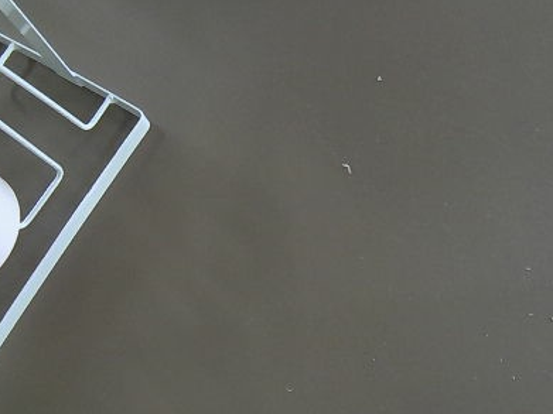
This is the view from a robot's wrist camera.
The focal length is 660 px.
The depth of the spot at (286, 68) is 0.43 metres.
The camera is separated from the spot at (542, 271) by 0.37 metres.
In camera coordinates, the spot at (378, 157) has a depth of 0.40 metres.
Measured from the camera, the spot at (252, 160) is 0.41 metres away.
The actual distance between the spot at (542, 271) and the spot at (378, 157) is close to 0.12 metres.
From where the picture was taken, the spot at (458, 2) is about 0.43 metres away.
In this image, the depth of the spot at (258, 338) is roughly 0.38 metres.
